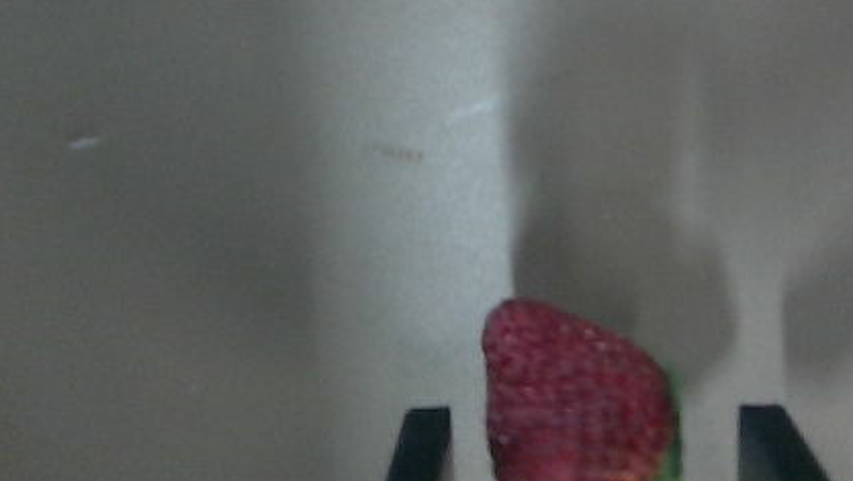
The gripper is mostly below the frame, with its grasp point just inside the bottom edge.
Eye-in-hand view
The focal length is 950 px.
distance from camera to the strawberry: 14.8 cm
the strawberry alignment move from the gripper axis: Left: 0.3 cm and up: 1.5 cm
